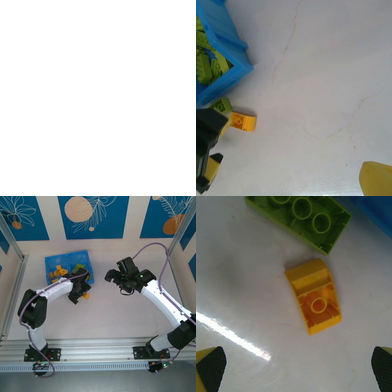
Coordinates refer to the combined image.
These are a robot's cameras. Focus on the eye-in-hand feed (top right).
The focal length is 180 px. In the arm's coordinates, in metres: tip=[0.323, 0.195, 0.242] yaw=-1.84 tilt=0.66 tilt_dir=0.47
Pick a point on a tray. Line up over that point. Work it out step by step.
Tray: pixel (225, 77)
Going straight down, the gripper lands at: (335, 127)
Offset right in the picture: about -0.191 m
Offset up in the picture: about 0.091 m
Picture right, in the arm's axes = (cos(yaw), sin(yaw)) = (cos(-1.84), sin(-1.84)) = (-0.266, -0.964)
Picture up, in the arm's axes = (-sin(yaw), cos(yaw)) = (0.964, -0.266)
Move = offset right * picture right + offset up * picture up = -0.191 * (-0.266, -0.964) + 0.091 * (0.964, -0.266) = (0.139, 0.160) m
Goal = tip + move = (0.323, 0.195) + (0.139, 0.160) = (0.462, 0.355) m
Distance to move = sqrt(0.139^2 + 0.160^2) = 0.212 m
Lined up already (within 0.02 m)? 0.212 >= 0.02, so no
